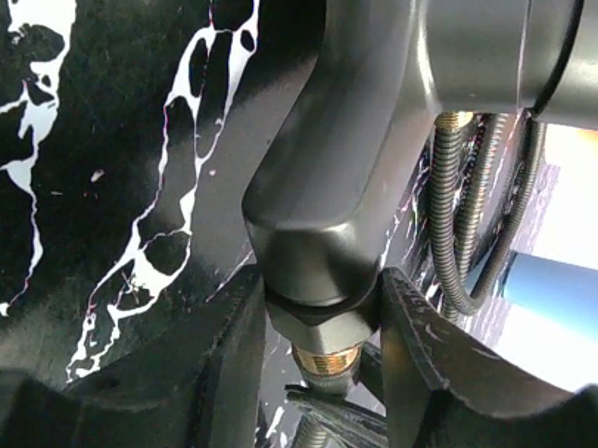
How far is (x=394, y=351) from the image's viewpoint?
3.51 inches

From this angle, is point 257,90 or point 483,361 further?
point 257,90

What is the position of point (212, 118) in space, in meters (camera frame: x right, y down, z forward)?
(-0.023, -0.029, 0.156)

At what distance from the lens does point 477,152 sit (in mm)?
390

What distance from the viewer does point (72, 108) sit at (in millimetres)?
119

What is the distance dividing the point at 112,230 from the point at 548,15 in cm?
11.8

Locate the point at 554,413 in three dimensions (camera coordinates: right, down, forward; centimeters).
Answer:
(1.5, 1.1, 3.3)

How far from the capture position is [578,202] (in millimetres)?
845

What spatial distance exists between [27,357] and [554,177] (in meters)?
0.779

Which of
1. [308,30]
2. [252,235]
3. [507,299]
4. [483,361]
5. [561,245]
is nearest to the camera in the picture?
[483,361]

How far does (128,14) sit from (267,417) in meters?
0.087

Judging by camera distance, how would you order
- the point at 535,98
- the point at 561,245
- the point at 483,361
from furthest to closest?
the point at 561,245
the point at 535,98
the point at 483,361

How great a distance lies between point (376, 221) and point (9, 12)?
0.083m

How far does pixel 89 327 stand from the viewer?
0.143m

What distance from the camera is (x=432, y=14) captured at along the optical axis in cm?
13.8

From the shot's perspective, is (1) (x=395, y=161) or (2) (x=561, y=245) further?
(2) (x=561, y=245)

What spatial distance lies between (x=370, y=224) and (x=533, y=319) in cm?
78.5

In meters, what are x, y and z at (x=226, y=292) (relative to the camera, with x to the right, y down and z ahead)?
(-0.015, 0.014, 0.118)

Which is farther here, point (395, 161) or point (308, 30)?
point (308, 30)

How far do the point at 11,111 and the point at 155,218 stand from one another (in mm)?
49

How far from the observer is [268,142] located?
181 mm

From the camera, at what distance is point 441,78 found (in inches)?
5.75

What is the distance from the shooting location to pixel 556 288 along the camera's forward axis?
639 mm
